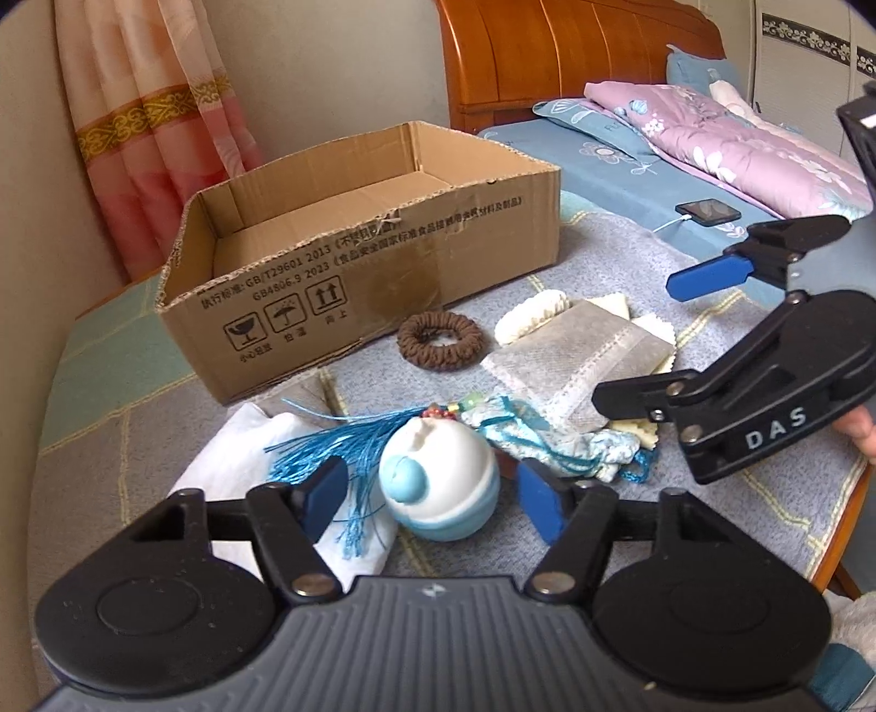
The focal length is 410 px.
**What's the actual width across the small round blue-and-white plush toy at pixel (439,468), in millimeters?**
~43 mm

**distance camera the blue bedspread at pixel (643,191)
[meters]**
~0.671 m

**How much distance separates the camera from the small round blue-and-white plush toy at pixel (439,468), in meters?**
~0.134 m

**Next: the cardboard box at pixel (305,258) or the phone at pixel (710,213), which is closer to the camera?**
the cardboard box

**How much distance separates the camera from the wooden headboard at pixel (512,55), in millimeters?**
~921 mm

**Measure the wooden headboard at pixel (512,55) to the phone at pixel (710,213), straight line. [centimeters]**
~76.6 cm

